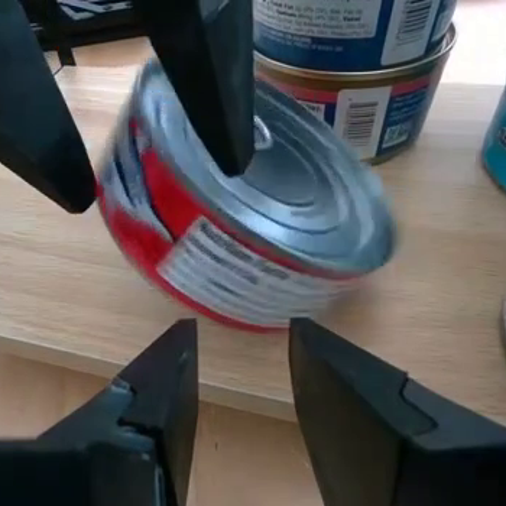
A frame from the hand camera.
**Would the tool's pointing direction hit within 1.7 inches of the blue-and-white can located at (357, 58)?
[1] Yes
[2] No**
2

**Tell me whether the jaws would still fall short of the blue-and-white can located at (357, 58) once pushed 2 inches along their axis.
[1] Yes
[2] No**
1

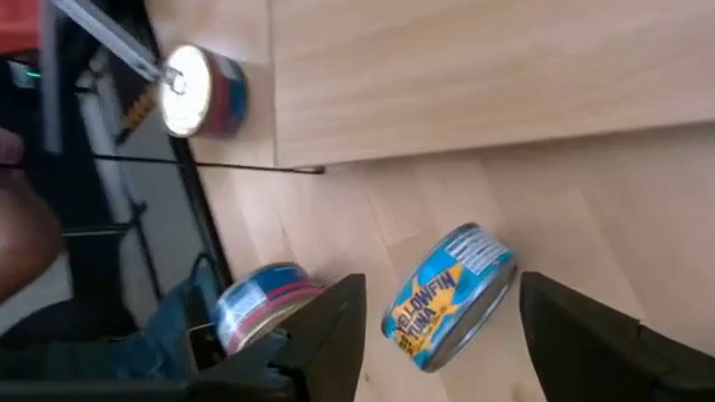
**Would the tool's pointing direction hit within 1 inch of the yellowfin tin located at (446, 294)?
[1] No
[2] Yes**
1

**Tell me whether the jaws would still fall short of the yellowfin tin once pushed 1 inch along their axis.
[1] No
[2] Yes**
2

